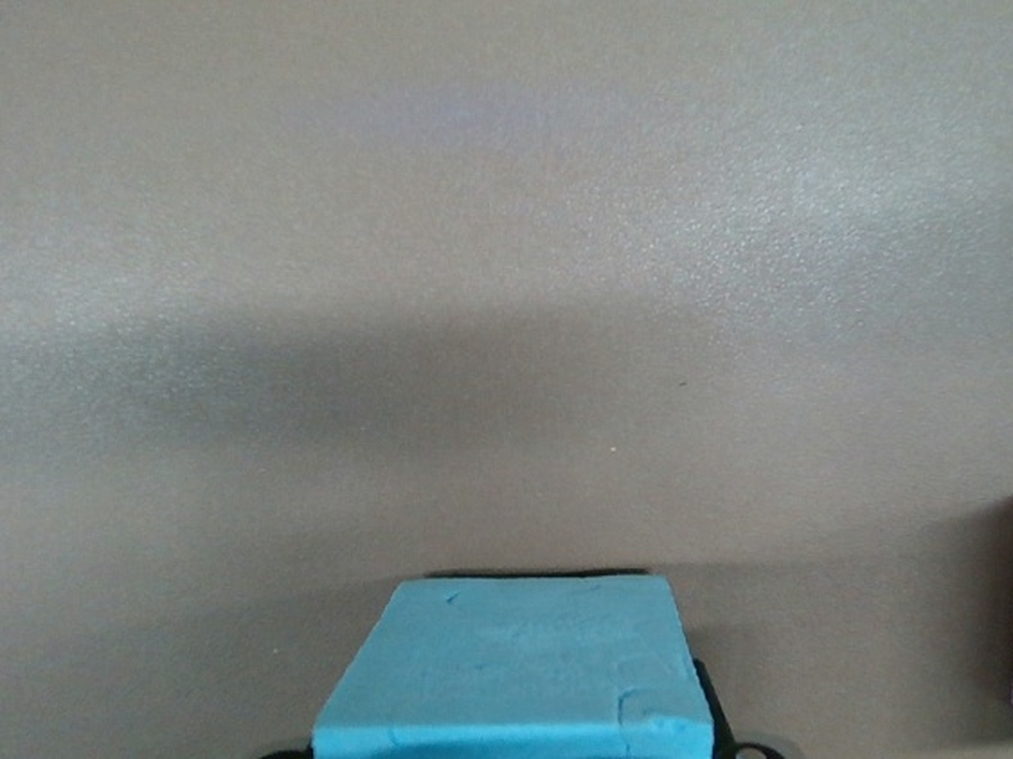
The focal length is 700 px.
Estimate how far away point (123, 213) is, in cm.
15.0
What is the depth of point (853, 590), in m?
0.17
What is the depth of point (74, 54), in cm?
14.5
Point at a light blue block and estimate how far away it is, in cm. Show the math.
Position in the image: (513, 720)
Endpoints: (317, 719), (711, 719)
Size in the image = 711 - 317 = 394 px
Actual size: about 6.3 cm
Distance from the camera = focal length * actual size / size in the image = 700 * 6.3 / 394 = 11.2 cm
